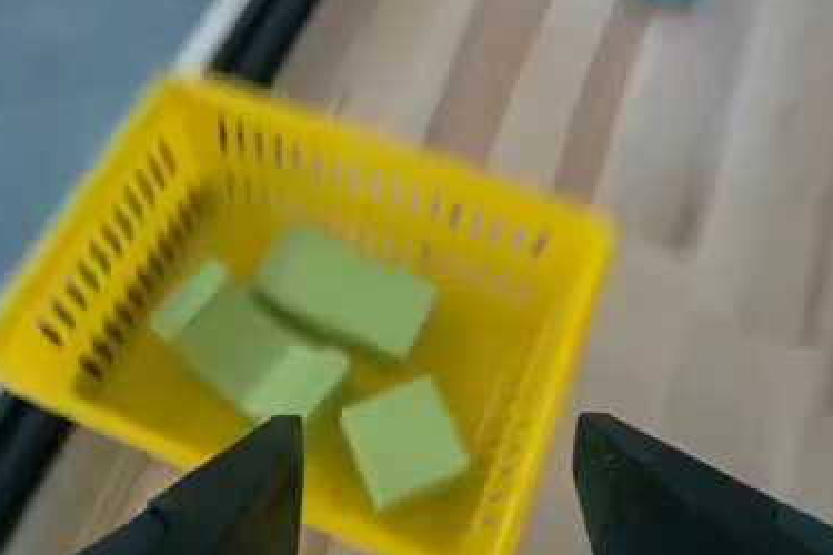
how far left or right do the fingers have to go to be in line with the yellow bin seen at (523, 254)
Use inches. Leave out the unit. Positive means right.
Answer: 1.4
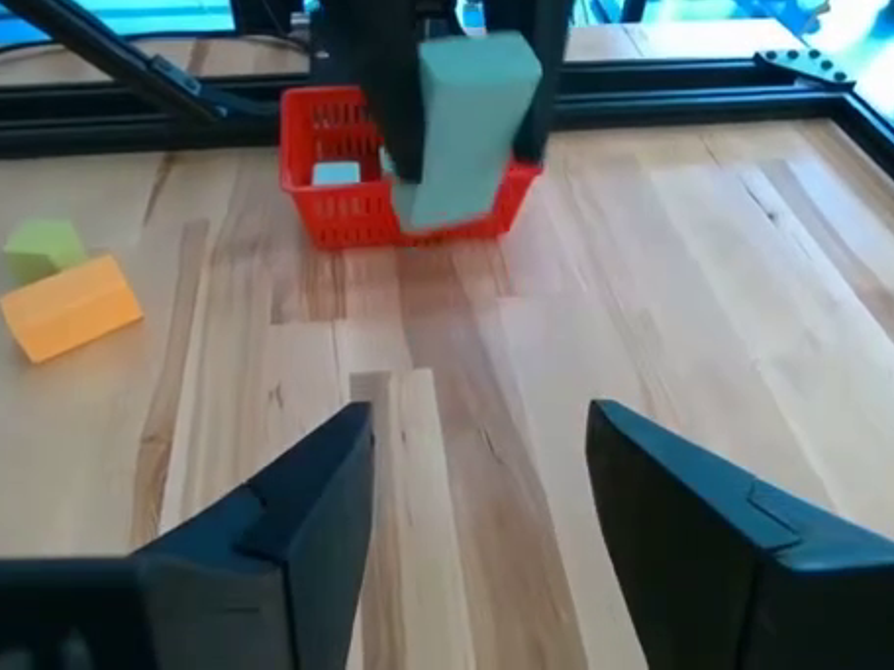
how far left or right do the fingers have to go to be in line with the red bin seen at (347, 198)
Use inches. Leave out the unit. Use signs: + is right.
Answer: -2.3
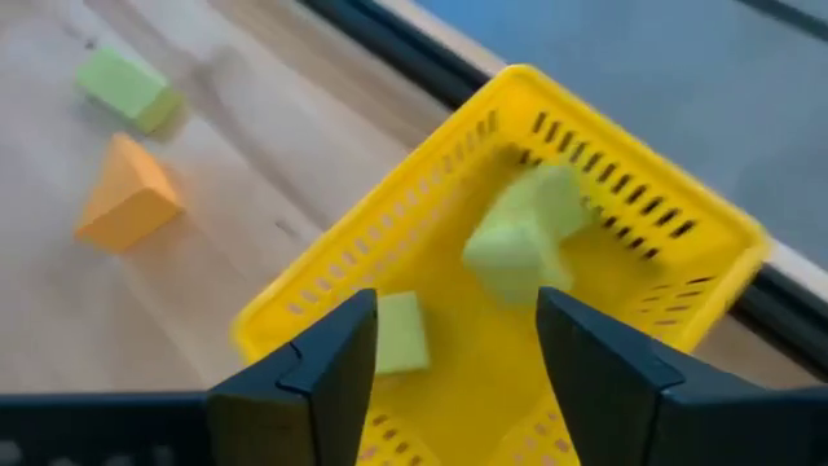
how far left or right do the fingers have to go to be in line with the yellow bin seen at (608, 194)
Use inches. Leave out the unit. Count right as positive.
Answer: 2.7
